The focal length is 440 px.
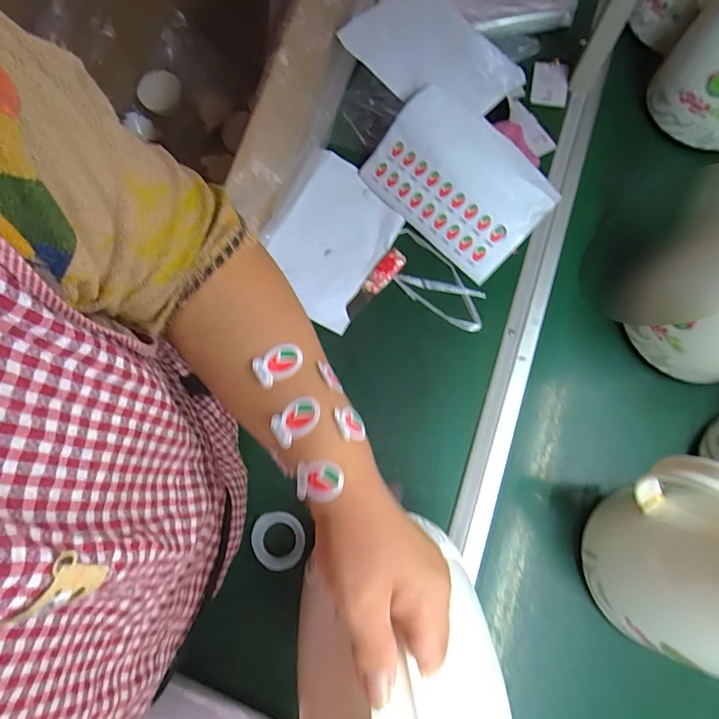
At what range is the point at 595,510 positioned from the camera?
485 mm

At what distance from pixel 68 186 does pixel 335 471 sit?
0.19m

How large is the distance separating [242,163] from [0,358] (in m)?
0.42

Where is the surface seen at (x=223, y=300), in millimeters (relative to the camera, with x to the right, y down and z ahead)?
(-87, -38, 281)

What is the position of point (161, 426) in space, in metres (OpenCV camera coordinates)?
(-0.118, 0.040, 0.259)

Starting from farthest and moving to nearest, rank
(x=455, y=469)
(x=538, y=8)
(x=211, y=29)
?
(x=211, y=29) > (x=538, y=8) > (x=455, y=469)

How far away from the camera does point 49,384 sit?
0.628ft

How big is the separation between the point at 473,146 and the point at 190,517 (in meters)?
0.56

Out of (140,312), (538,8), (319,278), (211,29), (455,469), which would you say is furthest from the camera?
(211,29)

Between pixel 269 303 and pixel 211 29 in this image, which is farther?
pixel 211 29

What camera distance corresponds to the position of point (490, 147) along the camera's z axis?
0.60 meters

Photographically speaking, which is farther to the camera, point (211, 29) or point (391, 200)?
point (211, 29)

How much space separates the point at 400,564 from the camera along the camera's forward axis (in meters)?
0.23

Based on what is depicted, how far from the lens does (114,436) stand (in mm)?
225

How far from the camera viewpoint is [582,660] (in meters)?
0.52

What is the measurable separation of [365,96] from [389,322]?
365 millimetres

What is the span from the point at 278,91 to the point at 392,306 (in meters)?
0.31

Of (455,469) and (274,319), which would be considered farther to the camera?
(455,469)

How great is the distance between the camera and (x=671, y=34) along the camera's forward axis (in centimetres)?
68.3

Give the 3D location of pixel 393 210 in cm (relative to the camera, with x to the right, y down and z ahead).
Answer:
(4.7, -20.5, 61.4)

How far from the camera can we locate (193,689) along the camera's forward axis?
1.406 ft

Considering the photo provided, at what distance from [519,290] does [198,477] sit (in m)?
0.44

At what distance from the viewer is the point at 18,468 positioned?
0.589ft
